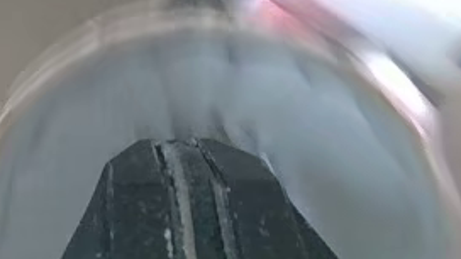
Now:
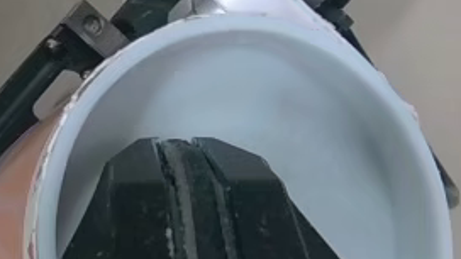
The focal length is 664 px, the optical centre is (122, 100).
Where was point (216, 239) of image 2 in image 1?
on the gripper
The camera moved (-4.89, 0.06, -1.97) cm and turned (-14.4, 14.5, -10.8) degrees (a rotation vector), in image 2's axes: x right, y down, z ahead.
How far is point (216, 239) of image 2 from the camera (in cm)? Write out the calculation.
Match in image 1: it moves with the camera, so can't triangulate
Depth by eye ~ 6.7 cm
